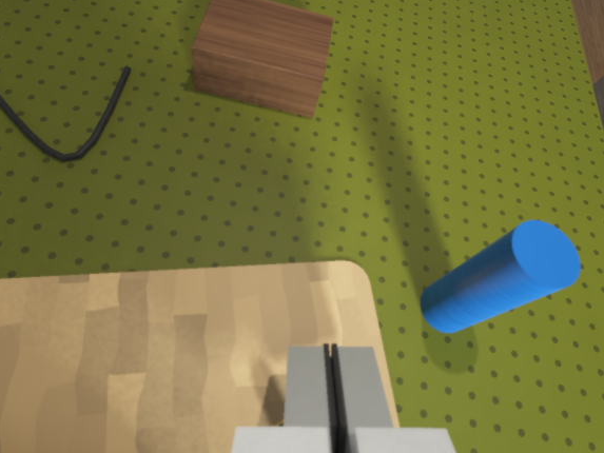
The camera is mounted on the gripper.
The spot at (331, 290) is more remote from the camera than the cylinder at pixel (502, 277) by 4.3cm.
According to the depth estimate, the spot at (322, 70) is 18.7cm from the camera.
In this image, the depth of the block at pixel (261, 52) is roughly 18.5cm.
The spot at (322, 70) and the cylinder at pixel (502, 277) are 12.3cm apart.
